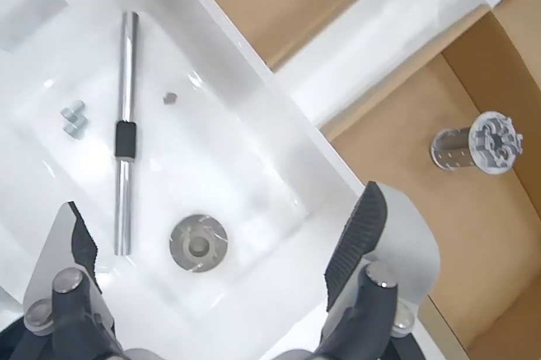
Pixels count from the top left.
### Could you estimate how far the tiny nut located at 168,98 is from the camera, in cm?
The tiny nut located at 168,98 sits about 27.9cm away.

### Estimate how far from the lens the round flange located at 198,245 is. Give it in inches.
I'd estimate 10.7in.

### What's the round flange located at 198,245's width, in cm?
Around 5.5cm across.

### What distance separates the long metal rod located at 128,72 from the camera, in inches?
The long metal rod located at 128,72 sits about 10.6in away.

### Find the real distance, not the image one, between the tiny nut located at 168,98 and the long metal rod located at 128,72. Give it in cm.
It's about 4.4cm.

